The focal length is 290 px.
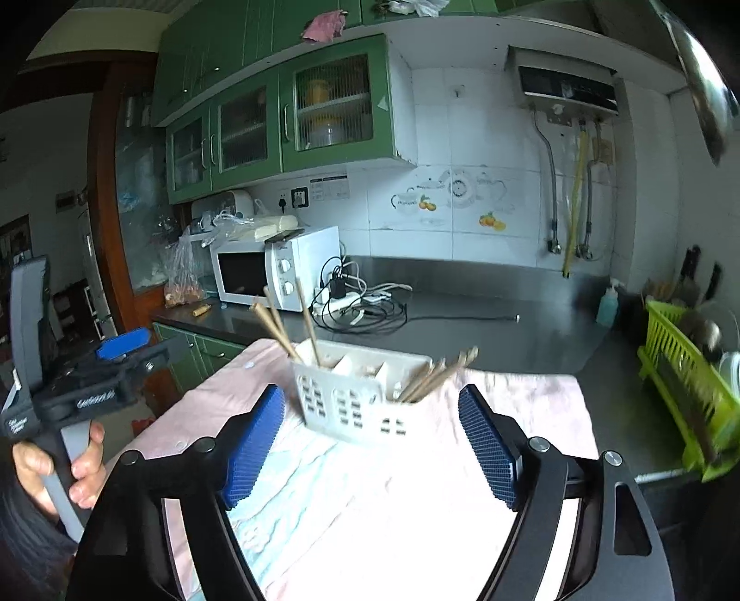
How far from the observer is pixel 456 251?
102.1 centimetres

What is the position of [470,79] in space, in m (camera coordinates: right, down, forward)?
(0.369, -0.854, 0.718)

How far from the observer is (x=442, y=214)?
3.236 feet

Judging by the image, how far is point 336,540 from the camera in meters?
0.262

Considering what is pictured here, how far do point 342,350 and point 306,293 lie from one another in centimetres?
54.4

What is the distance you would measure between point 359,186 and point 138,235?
1.075 meters

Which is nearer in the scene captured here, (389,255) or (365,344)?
(365,344)

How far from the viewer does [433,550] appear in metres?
0.239

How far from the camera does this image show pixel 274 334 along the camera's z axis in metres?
0.374

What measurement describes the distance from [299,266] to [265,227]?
25.0 cm

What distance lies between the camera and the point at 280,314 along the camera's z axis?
3.117 ft

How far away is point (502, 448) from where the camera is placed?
7.6 cm

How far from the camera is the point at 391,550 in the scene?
0.246m

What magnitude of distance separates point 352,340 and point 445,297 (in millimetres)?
429

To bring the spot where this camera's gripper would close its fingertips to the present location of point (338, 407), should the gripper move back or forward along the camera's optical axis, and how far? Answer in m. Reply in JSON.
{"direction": "forward", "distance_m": 0.256}

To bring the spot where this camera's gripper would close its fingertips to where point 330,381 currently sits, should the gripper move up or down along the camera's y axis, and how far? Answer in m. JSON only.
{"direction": "down", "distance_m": 0.051}

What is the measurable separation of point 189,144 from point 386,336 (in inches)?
47.33

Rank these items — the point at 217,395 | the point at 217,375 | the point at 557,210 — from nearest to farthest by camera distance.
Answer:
the point at 217,395 < the point at 217,375 < the point at 557,210

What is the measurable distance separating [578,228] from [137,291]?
73.94 inches

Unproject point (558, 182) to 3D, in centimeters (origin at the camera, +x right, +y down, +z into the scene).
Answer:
(67.1, -47.0, 76.6)

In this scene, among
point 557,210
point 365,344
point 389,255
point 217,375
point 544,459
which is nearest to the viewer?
point 544,459

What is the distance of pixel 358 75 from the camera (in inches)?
24.34

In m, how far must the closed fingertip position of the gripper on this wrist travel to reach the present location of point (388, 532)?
0.268

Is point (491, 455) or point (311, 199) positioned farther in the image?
point (311, 199)

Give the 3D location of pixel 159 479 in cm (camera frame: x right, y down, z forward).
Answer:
(-6.0, 4.8, 5.5)

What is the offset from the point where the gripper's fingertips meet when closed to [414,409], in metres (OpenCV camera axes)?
(0.057, 0.083, 0.214)

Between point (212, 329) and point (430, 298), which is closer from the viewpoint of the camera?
point (212, 329)
